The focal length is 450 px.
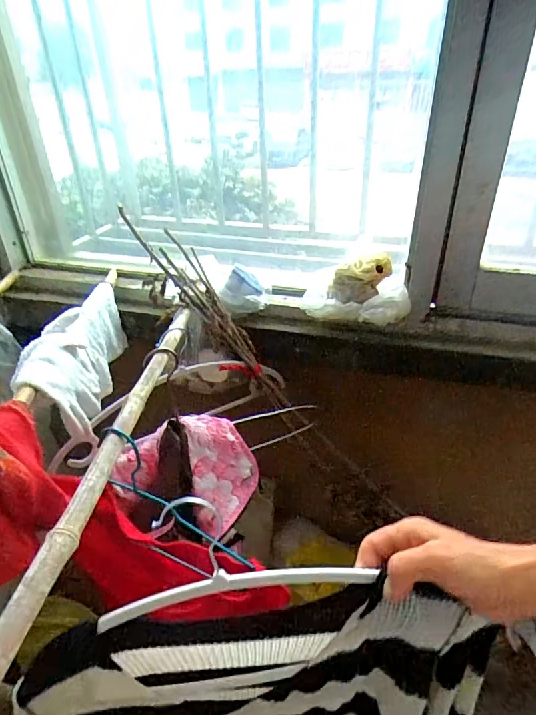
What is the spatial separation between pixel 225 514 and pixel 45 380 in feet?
1.11

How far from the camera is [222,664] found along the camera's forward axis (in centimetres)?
41.5

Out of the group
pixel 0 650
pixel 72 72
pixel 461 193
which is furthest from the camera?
pixel 72 72

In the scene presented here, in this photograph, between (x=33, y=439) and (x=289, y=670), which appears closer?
(x=289, y=670)

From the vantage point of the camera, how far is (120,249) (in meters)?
1.16

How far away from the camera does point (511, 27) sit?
51.6 centimetres

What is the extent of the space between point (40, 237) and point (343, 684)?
3.133ft

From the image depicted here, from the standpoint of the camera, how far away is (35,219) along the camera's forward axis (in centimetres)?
94.0

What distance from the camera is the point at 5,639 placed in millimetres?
270

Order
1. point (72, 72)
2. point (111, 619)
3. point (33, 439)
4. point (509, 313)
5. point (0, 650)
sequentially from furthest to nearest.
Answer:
point (72, 72) > point (509, 313) > point (33, 439) > point (111, 619) > point (0, 650)

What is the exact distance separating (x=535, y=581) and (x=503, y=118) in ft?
1.80

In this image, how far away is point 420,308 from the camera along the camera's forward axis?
0.72 m

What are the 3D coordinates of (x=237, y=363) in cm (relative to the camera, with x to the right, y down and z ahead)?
(-5.1, 1.1, 75.5)

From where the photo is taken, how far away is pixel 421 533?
1.170ft

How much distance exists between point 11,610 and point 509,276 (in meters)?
0.71

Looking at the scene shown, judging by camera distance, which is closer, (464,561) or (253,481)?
(464,561)

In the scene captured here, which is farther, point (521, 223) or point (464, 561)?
point (521, 223)

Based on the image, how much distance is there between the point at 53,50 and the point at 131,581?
1.09 m

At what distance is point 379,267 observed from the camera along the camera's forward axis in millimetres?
712

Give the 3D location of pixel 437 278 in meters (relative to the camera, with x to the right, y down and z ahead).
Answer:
(0.263, -0.122, 0.694)

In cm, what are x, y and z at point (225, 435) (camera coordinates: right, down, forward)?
(-6.6, 12.1, 69.2)

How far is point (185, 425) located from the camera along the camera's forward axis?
0.68 meters

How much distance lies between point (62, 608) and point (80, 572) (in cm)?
5.1
